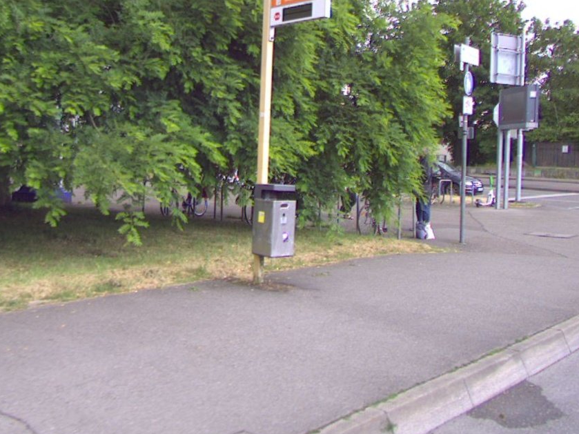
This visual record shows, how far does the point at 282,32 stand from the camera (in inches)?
339

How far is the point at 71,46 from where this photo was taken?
7045 mm

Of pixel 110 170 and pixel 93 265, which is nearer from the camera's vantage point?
pixel 110 170

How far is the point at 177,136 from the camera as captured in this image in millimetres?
8098

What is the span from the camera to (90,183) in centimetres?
638

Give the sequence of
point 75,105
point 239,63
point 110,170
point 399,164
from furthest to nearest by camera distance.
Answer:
point 399,164, point 239,63, point 75,105, point 110,170

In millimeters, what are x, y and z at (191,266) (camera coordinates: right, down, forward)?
(-1077, 533, 7524)

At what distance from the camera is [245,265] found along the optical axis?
8.05 m

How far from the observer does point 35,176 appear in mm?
6849

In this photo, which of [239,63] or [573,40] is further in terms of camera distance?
[573,40]

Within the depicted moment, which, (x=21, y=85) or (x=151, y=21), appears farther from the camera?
(x=151, y=21)

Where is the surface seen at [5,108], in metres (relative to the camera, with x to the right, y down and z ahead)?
(-3.00, -1.10, 6.84)

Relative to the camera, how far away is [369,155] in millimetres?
10740

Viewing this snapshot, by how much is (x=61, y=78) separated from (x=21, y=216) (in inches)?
221

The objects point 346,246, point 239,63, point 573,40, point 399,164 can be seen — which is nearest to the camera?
point 239,63

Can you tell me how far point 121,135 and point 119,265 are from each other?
1.34 metres

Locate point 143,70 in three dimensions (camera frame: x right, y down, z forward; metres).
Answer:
(-1.65, -1.61, 7.59)

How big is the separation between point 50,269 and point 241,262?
7.56 feet

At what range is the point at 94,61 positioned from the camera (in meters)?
7.16

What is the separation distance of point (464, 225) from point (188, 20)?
10.3 meters

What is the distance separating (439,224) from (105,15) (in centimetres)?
1007

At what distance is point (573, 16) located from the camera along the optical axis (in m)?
53.8

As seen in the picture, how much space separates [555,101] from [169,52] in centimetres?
4787
